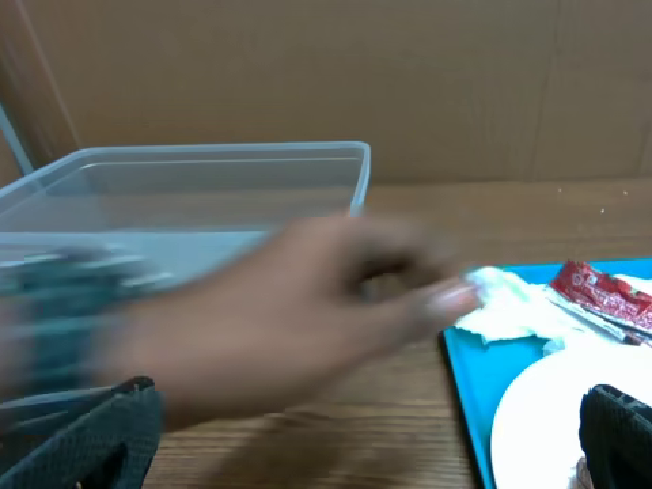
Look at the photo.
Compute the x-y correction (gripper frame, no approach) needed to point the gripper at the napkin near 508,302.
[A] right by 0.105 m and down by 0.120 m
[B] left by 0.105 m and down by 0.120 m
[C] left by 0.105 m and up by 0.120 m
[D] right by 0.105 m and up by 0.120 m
[A] right by 0.105 m and down by 0.120 m
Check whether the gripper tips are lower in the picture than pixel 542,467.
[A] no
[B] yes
[A] no
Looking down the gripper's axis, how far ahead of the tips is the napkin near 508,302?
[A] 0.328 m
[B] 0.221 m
[B] 0.221 m
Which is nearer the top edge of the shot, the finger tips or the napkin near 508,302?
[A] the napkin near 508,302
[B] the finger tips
[A] the napkin near 508,302
